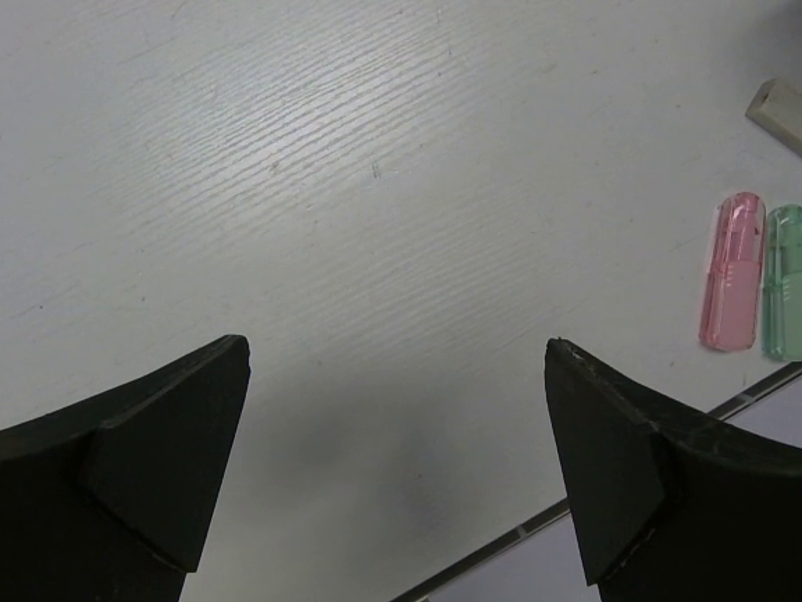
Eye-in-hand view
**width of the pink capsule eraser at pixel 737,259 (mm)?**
26 millimeters.

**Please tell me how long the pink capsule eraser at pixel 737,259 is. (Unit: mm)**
86 millimeters.

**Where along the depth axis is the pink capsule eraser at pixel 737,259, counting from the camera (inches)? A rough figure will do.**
11 inches.

